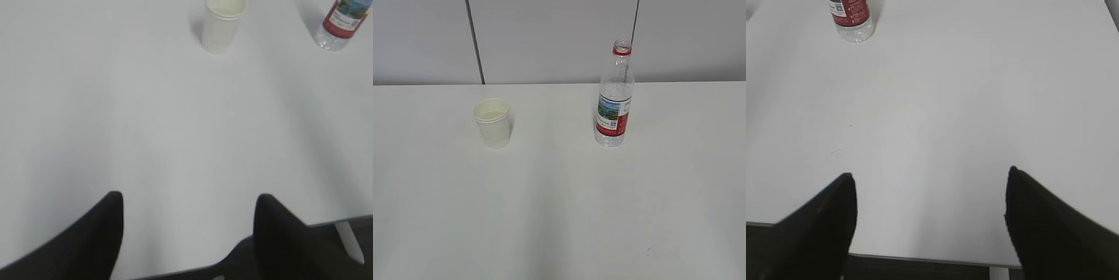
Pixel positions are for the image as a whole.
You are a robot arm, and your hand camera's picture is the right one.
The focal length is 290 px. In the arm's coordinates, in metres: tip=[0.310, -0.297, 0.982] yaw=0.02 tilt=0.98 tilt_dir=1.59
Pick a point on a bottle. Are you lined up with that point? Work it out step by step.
Bottle: at (851, 19)
Where the gripper would land if it went straight down: (927, 260)
Offset right in the picture ~ -0.121 m
Offset up in the picture ~ 0.354 m
Picture right, in the arm's axes = (cos(yaw), sin(yaw)) = (cos(0.02), sin(0.02)) = (1.000, 0.020)
Picture up, in the arm's axes = (-sin(yaw), cos(yaw)) = (-0.020, 1.000)
Move = offset right * picture right + offset up * picture up = -0.121 * (1.000, 0.020) + 0.354 * (-0.020, 1.000) = (-0.128, 0.352) m
Target = tip + move = (0.310, -0.297) + (-0.128, 0.352) = (0.182, 0.055) m
Distance to move = sqrt((-0.128)**2 + 0.352**2) = 0.375 m
Lined up (within 0.02 m)? 0.375 >= 0.02, so no
